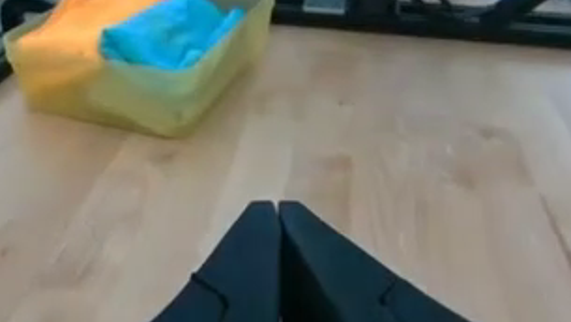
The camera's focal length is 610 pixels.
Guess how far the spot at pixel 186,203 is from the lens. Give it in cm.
about 44.2 cm
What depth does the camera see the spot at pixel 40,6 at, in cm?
about 67.5 cm
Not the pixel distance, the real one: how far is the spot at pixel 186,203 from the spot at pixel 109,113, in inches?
about 4.7 in
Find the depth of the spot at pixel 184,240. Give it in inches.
about 16.1 in
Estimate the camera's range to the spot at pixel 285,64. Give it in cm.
about 64.6 cm
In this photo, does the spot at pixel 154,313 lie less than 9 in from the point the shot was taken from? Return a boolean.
false
